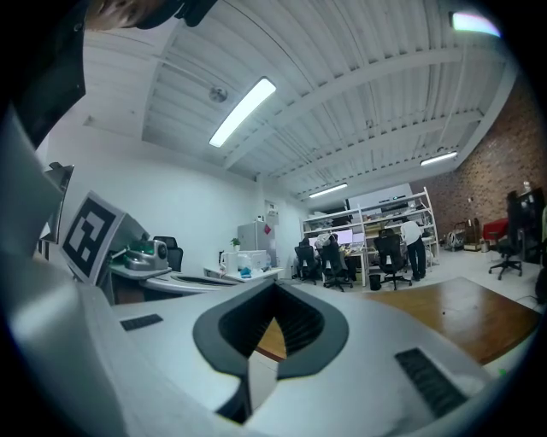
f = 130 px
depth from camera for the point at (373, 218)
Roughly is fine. ~306 centimeters
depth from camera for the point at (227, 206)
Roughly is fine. ~247 centimeters
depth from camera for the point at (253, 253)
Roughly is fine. ~153 centimeters
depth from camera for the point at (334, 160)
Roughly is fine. ~251 centimeters
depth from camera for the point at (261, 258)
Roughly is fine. ~159 centimeters
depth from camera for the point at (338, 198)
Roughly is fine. ~410 centimeters
